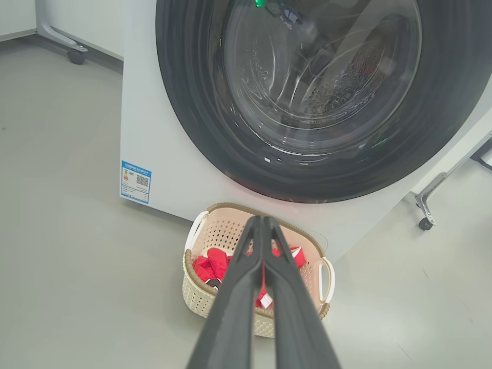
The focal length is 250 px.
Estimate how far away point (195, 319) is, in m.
0.470
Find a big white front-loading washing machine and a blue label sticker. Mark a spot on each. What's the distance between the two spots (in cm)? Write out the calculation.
Big white front-loading washing machine: at (161, 154), depth ≈ 50.1 cm
Blue label sticker: at (136, 182), depth ≈ 55.8 cm
Difference across the image ≈ 9.7 cm
Depth difference = 55.8 - 50.1 = 5.7 cm
Straight-line distance = sqrt(difference across the image^2 + depth difference^2) = sqrt(9.7^2 + 5.7^2) = 11.3 cm
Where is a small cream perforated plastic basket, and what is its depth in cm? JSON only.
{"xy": [193, 300], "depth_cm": 40.3}
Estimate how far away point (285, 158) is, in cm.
45.4
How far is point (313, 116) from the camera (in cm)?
45.8
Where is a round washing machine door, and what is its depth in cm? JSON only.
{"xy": [197, 112], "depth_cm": 41.6}
